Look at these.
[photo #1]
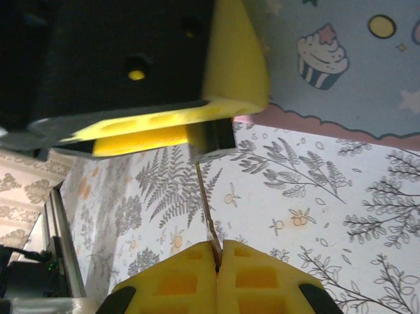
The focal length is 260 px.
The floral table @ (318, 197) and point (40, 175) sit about 27.5 inches from each other.
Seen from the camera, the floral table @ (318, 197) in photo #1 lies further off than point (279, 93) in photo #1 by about 2.2 inches.
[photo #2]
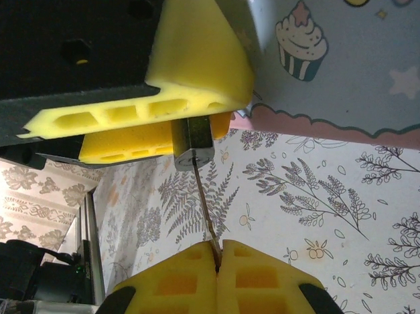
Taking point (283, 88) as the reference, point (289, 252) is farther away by 2.8 inches.
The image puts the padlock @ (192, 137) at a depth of 3.0 inches.
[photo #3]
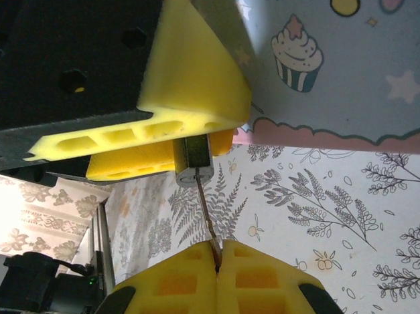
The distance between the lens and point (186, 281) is 2.9 inches.
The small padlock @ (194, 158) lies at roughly 3.1 inches from the camera.
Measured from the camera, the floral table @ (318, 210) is 6.4 inches away.
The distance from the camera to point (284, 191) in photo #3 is 7.5 inches.
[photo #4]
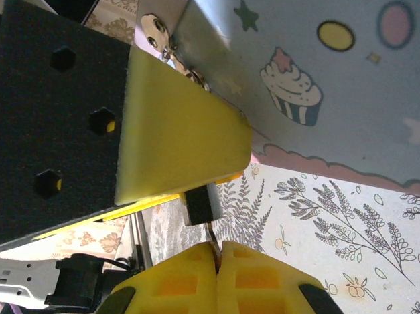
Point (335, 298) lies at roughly 5.7 inches from the camera.
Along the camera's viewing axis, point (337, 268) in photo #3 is 5.5 inches out.
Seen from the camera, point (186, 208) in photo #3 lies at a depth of 12.0 inches.
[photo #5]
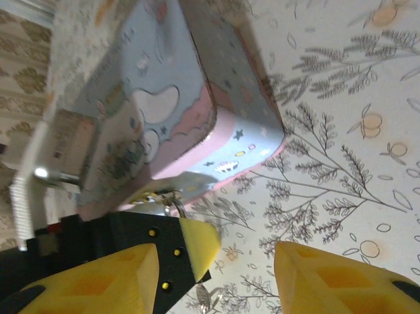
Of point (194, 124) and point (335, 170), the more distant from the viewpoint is point (335, 170).
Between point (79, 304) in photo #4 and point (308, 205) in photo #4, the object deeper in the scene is point (79, 304) in photo #4.
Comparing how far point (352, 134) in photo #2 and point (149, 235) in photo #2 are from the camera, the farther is point (149, 235) in photo #2.
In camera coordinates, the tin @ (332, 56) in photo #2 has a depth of 2.8 inches.
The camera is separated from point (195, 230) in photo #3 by 10.6 inches.
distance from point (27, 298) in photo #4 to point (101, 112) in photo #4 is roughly 17.1 inches
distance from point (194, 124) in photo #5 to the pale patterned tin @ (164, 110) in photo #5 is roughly 1.1 inches
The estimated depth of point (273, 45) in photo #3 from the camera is 3.0 inches.
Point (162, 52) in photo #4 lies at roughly 3.9 inches from the camera.
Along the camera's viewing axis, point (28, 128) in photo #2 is 2.4 inches out.
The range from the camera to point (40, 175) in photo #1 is 25.8 inches.
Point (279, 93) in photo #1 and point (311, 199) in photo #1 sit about 3.4 inches from each other.
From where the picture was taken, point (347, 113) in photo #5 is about 6.0 inches away.
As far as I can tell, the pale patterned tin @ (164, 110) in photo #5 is 5.9 inches from the camera.
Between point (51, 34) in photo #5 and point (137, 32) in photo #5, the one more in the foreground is point (137, 32) in photo #5.
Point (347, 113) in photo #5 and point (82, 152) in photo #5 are 6.2 inches apart.
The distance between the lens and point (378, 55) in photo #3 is 2.4 inches.
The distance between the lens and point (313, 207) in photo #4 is 6.9 inches.
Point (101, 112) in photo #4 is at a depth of 2.2 inches.
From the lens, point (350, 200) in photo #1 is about 5.7 inches away.
